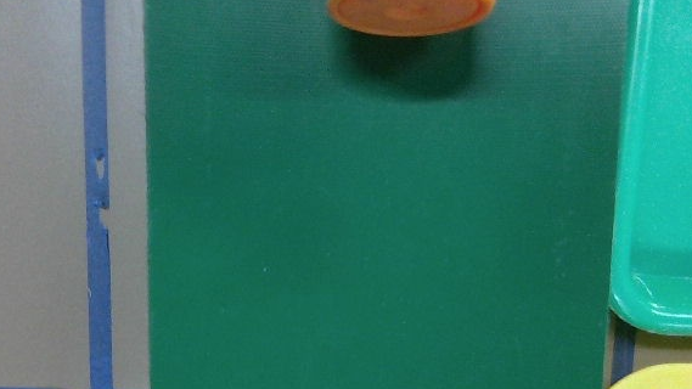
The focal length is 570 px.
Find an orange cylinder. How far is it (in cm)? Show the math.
Pixel: (386, 4)
Opposite edges: (328, 4), (493, 4)
Size in pixels = 493 - 328 = 165 px
Physical size ≈ 4.3 cm
Depth = focal length × physical size / size in pixels = 570 × 4.3 / 165 = 14.9 cm
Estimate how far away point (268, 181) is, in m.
0.178
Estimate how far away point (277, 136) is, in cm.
17.6
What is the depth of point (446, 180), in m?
0.179
